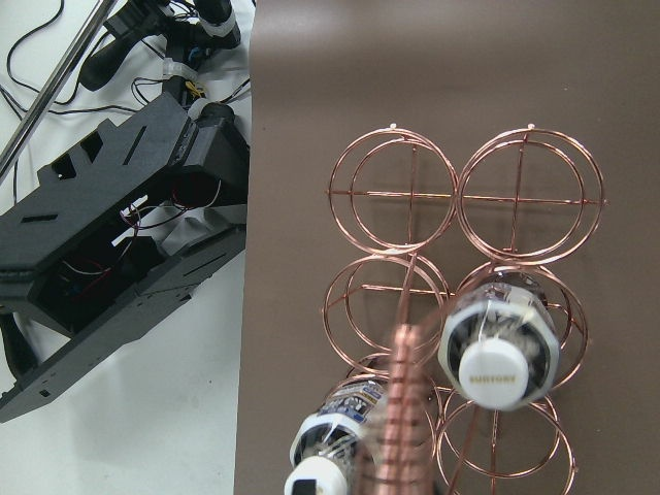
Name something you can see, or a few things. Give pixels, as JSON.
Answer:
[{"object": "blurred copper wire", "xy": [402, 414]}]

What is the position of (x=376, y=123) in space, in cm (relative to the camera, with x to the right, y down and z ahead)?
(4.3, -11.8, 44.5)

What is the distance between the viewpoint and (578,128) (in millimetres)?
401

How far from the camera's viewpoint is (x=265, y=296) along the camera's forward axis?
1.579ft

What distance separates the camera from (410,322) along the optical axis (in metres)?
0.444

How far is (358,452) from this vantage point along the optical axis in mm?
295

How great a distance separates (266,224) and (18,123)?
45.9 centimetres

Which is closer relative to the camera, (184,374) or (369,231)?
(369,231)

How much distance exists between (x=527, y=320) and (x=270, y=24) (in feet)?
1.216

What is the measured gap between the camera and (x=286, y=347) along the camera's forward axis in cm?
47.8

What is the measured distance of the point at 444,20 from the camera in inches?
16.76

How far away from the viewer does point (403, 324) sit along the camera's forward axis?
445mm

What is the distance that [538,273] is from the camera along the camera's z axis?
394 mm

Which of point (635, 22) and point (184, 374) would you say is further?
point (184, 374)

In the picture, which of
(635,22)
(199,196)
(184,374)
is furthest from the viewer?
(184,374)

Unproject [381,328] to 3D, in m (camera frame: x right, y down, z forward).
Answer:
(0.048, 0.074, 0.452)

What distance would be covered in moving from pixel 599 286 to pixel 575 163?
105 millimetres

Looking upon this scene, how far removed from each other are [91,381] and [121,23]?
46.2 centimetres
